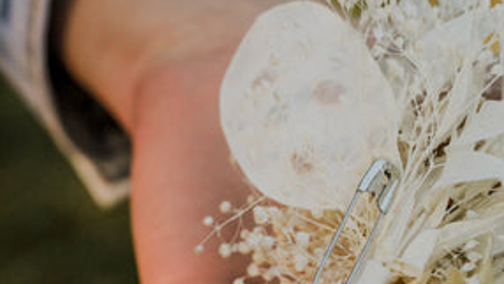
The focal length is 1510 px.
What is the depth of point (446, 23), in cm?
29.0
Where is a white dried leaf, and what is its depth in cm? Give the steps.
Location: (305, 106)
Endpoints: (289, 2), (323, 209)
Size in the image = sqrt((323 - 289)^2 + (209 - 2)^2) = 210 px
True size ≈ 4.1 cm
Distance = focal length * true size / size in the image = 1510 * 4.1 / 210 = 29.5 cm
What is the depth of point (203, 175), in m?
0.341
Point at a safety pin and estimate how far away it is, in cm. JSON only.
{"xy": [383, 196], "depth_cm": 29.5}
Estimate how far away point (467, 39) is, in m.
0.289
